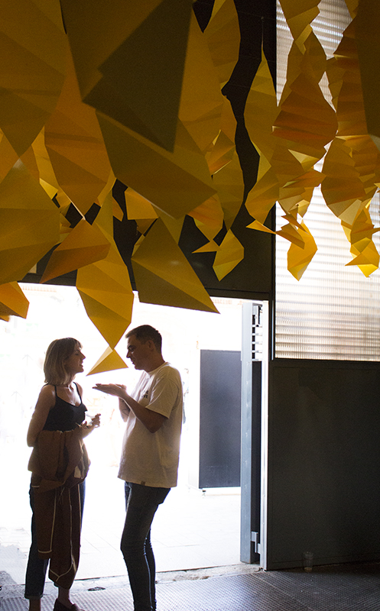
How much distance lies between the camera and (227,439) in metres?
6.82

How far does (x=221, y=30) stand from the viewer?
262mm

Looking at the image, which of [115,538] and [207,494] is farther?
[207,494]

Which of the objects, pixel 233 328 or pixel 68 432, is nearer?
pixel 68 432

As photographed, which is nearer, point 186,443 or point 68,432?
point 68,432

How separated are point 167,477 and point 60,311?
494cm

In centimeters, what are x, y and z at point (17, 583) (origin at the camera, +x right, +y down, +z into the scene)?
(-103, 166, 307)

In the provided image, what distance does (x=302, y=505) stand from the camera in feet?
11.5

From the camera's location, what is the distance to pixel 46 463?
257 cm

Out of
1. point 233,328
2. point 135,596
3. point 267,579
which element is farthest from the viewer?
point 233,328

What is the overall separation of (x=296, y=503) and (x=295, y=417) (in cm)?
57

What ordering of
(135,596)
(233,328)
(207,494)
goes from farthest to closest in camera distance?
(233,328) → (207,494) → (135,596)

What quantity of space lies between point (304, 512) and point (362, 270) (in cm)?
348

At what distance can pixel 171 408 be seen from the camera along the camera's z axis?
261 centimetres

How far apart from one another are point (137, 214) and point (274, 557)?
3.57 m

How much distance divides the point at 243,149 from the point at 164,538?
10.4 feet

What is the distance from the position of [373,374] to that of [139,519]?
2166mm

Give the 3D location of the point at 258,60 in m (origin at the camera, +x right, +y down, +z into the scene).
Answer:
(0.47, -1.68, 3.53)

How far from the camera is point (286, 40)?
12.2 feet

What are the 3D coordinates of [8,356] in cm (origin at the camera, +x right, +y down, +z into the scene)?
(-247, 69, 698)

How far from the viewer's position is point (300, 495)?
3.50 metres

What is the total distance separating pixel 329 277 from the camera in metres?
3.81

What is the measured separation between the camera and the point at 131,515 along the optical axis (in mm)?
2443
